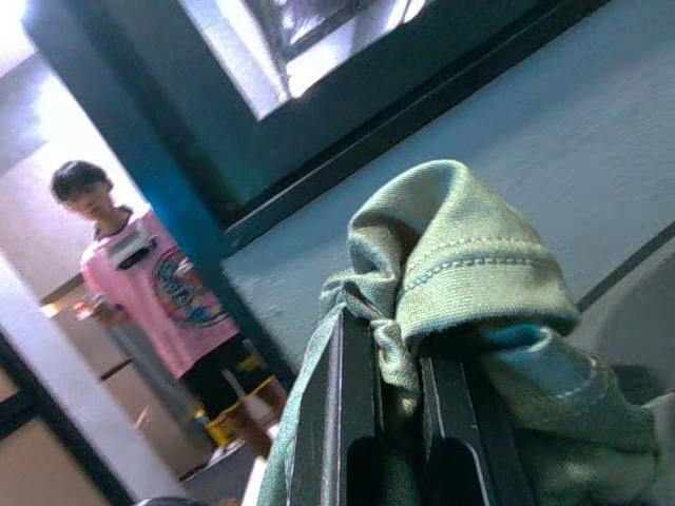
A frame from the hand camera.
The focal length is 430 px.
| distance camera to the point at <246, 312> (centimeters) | 42 |
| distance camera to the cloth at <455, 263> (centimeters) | 8 |
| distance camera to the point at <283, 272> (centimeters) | 42 |
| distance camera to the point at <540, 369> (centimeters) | 7 |
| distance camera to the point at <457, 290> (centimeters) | 8 |
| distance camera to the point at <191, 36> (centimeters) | 41 |
